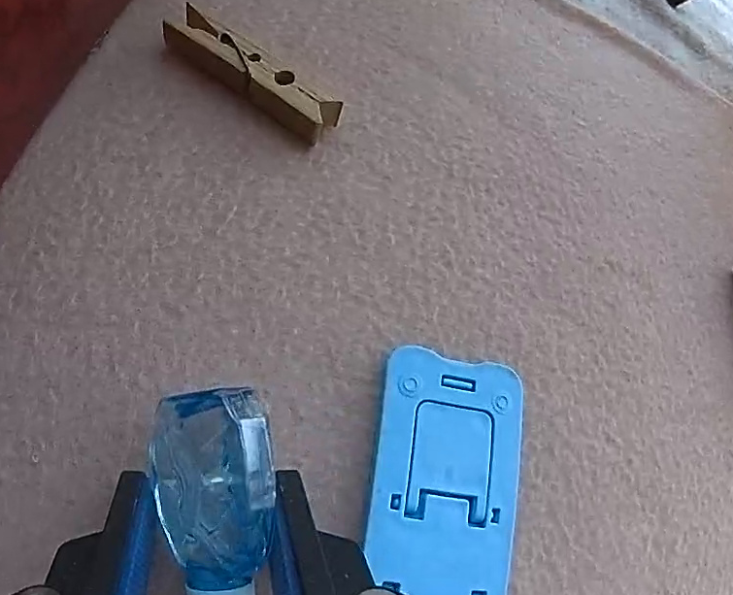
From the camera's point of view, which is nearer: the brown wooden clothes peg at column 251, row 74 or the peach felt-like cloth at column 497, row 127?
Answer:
the brown wooden clothes peg
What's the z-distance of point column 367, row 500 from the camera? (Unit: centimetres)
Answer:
around 12.9 cm
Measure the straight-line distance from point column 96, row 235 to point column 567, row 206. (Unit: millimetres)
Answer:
around 136 mm
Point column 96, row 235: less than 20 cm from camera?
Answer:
yes
